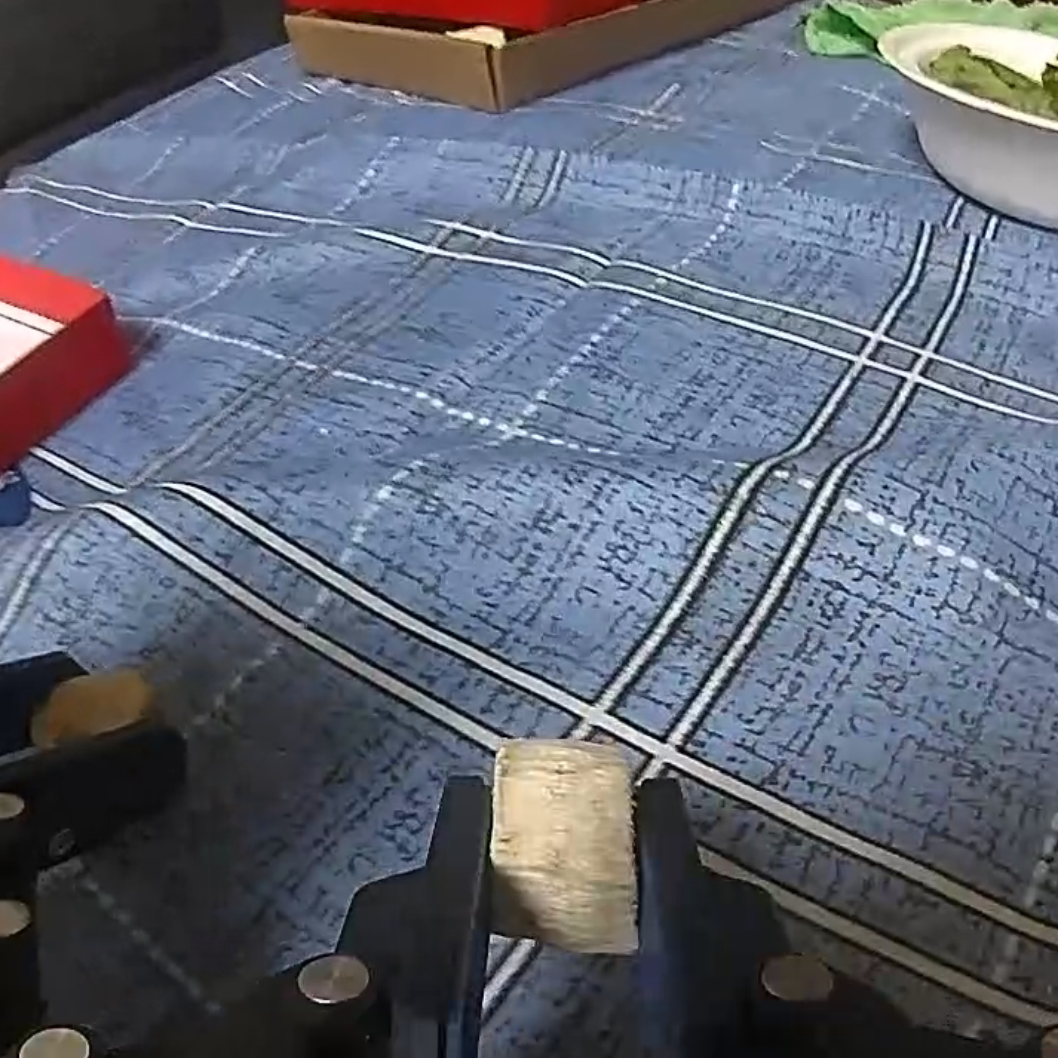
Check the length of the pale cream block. 26 mm.
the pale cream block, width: 17 mm.
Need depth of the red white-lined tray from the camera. 312 mm.
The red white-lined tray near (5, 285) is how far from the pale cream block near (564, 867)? 347 mm.
